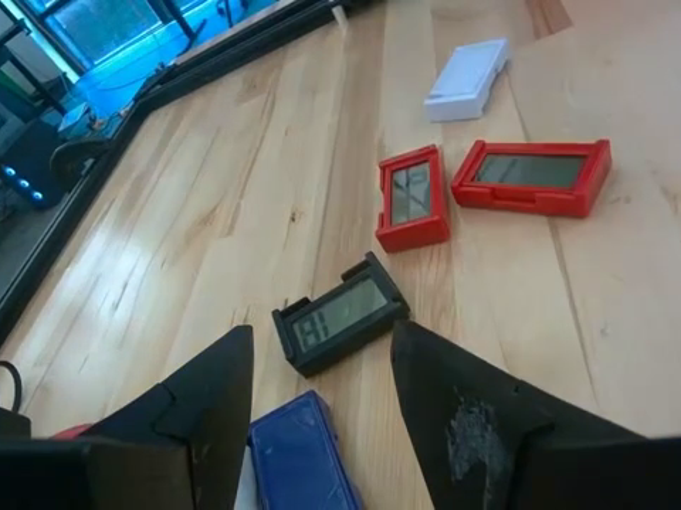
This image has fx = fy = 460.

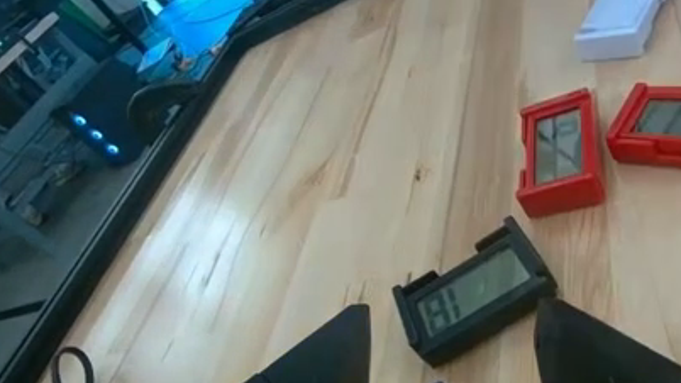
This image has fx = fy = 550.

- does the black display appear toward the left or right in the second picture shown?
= right
